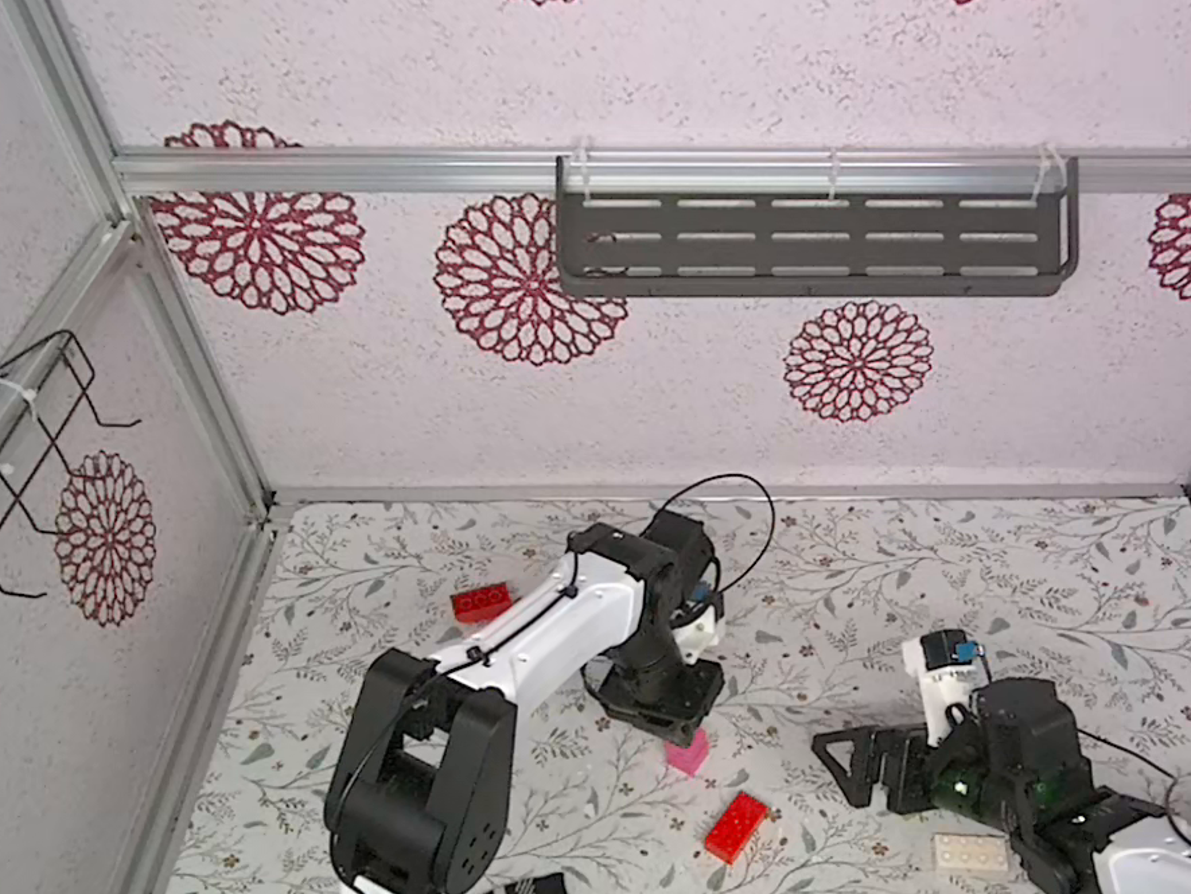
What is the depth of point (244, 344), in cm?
111.2
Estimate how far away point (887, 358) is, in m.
1.150
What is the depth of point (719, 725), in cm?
103.2
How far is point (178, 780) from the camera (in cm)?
101.8
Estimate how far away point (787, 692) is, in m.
1.060
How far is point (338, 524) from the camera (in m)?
1.211
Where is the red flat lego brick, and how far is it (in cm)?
(744, 817), 94.6 cm
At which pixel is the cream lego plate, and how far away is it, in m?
(948, 851), 0.924 m
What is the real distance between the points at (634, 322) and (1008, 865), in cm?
67.5
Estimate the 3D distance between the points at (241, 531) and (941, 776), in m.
0.938
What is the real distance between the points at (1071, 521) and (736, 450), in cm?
41.7
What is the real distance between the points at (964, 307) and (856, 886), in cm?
62.4
